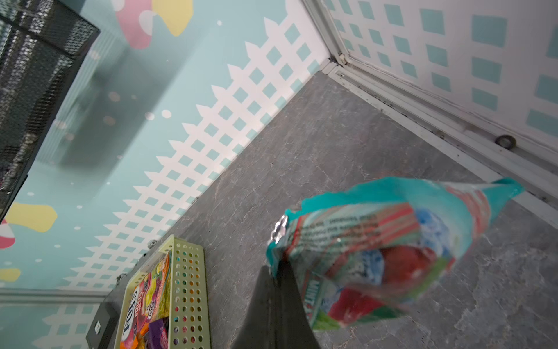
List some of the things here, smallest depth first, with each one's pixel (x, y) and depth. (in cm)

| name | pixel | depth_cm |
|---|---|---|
| purple candy wrapper | [158, 333] | 33.3 |
| light green plastic basket | [189, 328] | 34.0 |
| black box | [99, 335] | 61.8 |

